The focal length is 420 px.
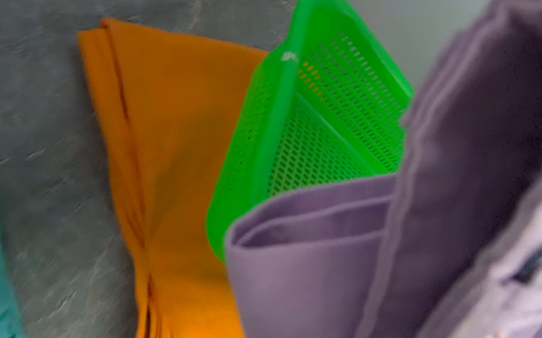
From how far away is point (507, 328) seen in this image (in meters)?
0.07

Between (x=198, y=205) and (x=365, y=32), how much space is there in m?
0.21

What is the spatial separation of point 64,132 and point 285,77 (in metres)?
0.18

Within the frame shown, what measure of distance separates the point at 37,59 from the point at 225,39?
18.7cm

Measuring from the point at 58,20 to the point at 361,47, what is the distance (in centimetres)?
26.5

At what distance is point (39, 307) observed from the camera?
0.32m

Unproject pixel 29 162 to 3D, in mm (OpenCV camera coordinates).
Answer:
(-180, -6, 334)

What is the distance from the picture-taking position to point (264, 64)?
0.34 metres

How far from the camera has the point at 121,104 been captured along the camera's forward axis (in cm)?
35.5

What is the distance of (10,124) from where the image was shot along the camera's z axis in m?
0.33

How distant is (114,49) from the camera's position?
0.36 meters

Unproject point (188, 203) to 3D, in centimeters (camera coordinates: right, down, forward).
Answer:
(-6.8, 2.7, 37.0)

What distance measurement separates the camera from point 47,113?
13.65 inches

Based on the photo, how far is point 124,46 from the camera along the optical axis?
1.186 ft

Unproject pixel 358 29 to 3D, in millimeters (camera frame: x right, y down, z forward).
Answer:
(82, -120, 373)

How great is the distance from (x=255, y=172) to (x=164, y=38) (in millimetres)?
164

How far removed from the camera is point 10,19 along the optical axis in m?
0.34

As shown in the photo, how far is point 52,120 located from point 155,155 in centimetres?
8.3
